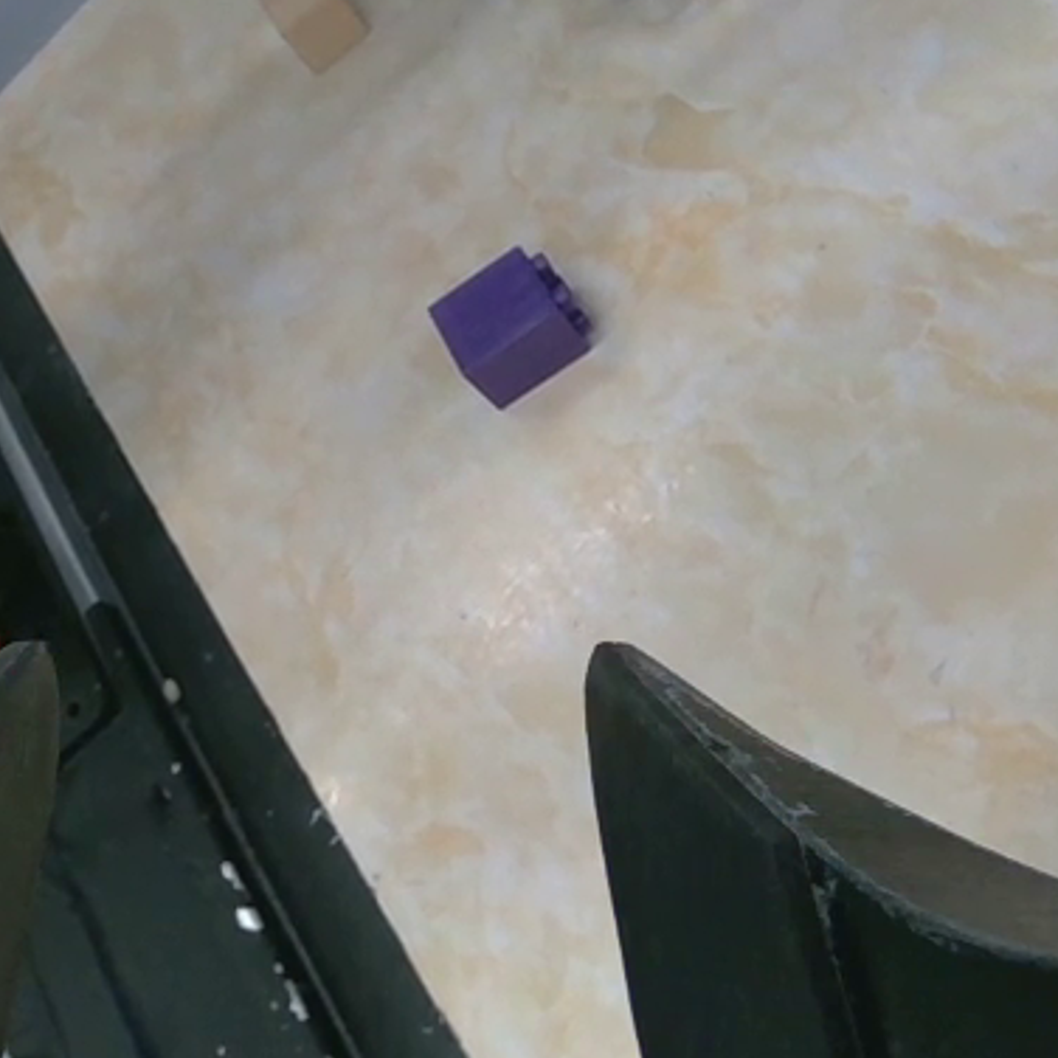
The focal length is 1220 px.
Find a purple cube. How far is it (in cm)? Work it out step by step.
Position in the image: (516, 327)
Edge pixels: (456, 364), (567, 288)
Size in the image = √((567 - 456)² + (364 - 288)²) = 135 px
True size ≈ 4.4 cm
Distance = focal length · true size / size in the image = 1220 · 4.4 / 135 = 39.8 cm
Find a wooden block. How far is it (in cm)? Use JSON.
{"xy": [308, 9], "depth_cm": 50.2}
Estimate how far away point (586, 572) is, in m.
0.394
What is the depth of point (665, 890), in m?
0.113
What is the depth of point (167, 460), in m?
0.501
